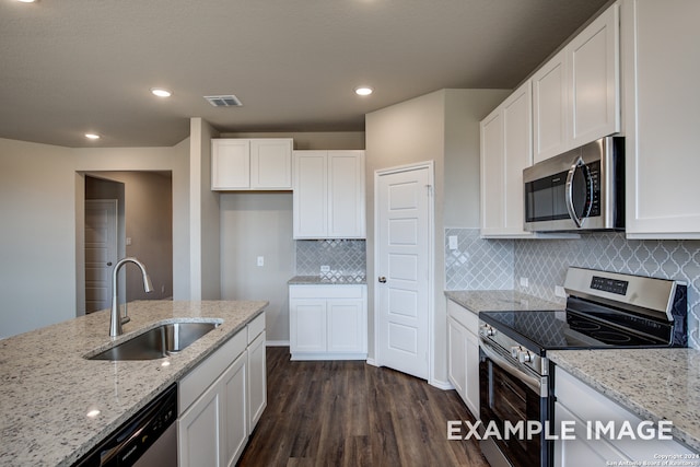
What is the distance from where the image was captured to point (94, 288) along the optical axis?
19.6 feet

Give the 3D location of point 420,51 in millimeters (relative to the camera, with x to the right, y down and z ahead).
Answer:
(499, -1284, 2342)

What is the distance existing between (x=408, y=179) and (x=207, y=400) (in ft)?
7.91

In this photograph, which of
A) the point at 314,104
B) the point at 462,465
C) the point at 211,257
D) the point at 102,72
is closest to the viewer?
the point at 462,465

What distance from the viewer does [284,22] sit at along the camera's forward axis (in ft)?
6.59

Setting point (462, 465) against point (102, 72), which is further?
point (102, 72)

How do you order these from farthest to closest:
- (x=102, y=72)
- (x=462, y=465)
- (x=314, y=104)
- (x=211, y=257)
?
(x=211, y=257) → (x=314, y=104) → (x=102, y=72) → (x=462, y=465)

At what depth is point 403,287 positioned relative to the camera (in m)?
3.20

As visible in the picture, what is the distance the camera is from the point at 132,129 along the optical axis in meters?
3.96

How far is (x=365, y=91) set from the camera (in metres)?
2.98

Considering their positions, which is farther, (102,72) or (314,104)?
(314,104)

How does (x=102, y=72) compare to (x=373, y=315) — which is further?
(x=373, y=315)

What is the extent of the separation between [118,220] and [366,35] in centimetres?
578

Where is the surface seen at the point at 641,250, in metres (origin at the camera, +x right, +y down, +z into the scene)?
(1.46, 0.09, 1.66)

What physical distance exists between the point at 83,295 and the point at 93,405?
16.4ft

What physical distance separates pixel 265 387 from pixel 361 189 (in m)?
2.21

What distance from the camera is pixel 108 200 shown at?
5.92 m

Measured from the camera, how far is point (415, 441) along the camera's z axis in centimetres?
222

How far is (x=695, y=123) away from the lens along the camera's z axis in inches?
42.4

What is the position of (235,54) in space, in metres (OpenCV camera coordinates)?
(-0.81, -1.28, 2.36)

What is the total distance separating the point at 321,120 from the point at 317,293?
1952 millimetres

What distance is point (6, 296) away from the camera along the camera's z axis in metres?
4.40

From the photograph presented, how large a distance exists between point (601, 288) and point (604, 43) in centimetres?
122
